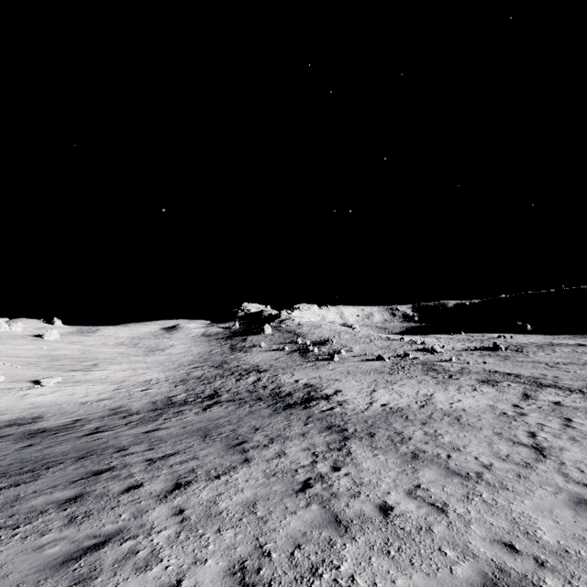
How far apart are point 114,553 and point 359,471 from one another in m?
5.64

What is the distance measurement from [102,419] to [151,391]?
36.8 ft

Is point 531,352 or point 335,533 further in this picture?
point 531,352

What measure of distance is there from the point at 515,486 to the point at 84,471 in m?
11.2

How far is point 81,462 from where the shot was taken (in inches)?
364

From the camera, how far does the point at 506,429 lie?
1171 cm

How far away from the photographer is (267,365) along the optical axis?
4444 cm

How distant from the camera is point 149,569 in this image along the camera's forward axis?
13.8 ft

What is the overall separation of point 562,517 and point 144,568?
739 centimetres

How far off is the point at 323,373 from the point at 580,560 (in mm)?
30132

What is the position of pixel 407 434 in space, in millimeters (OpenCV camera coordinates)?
(4429, 5460, 11383)

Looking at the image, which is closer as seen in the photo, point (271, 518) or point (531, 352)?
point (271, 518)

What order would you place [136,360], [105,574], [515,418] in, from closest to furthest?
[105,574], [515,418], [136,360]

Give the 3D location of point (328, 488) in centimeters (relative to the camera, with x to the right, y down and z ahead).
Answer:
(82, 454, 684)

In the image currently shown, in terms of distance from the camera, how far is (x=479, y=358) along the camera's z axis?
42.9m

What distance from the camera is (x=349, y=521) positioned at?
5.43 meters

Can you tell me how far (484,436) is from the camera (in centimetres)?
1094

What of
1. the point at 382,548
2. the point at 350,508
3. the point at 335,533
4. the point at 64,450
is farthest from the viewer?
the point at 64,450

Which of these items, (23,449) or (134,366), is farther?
(134,366)

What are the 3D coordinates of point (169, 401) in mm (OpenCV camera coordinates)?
(-10096, 8755, 23844)

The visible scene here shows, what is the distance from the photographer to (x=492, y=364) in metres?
35.5

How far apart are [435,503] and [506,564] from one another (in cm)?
185

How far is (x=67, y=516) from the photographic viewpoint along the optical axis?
575cm
